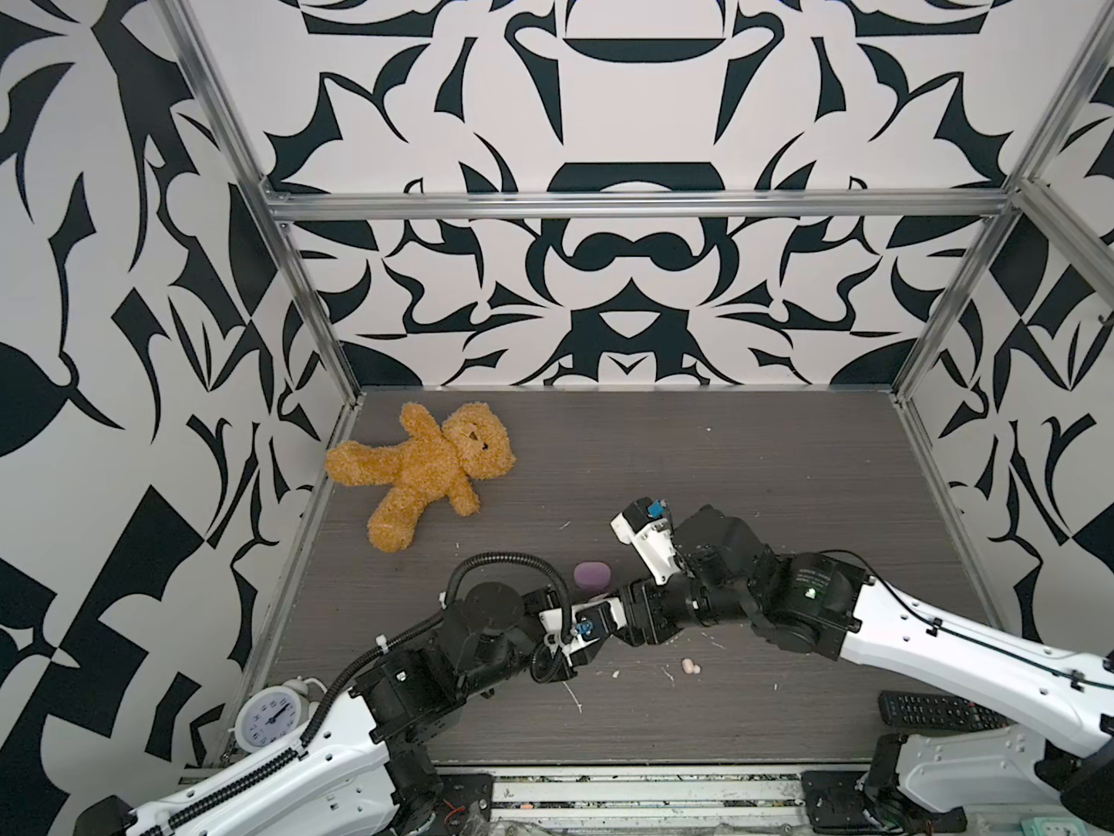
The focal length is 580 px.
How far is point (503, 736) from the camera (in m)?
0.816
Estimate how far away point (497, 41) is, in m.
0.789
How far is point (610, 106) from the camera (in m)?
0.854
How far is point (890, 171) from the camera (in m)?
0.944
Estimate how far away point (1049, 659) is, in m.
0.443
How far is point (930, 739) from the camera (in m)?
0.637
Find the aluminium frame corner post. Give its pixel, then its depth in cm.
(1006, 219), 96.0 cm
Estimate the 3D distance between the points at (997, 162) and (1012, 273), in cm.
19.6
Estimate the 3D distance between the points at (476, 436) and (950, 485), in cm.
91.7
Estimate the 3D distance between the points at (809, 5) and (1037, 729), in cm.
86.0
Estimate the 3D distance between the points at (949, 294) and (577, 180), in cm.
72.5
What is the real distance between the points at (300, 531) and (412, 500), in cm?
26.1
